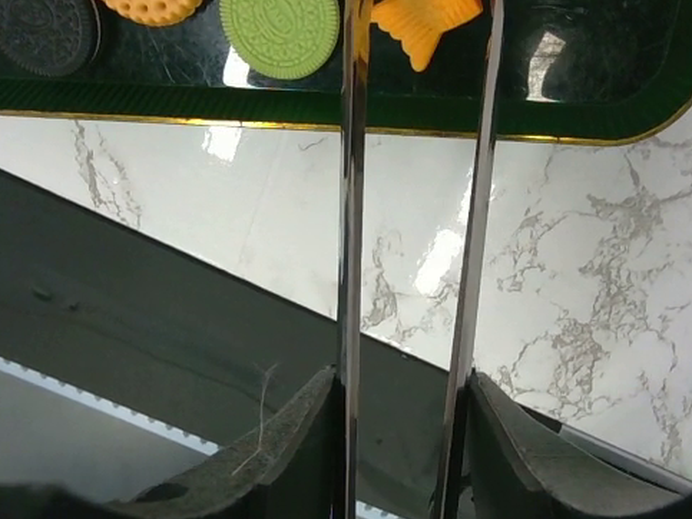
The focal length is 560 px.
Question: If the green cookie @ (280, 15) is towed to the right on screen, is it being pulled toward the orange shaped cookie @ (433, 10)?
Answer: yes

Question: If the green cookie @ (280, 15) rolls and bumps the orange shaped cookie @ (433, 10), does the orange shaped cookie @ (433, 10) get pushed right or left as the camera sees it?
Answer: right

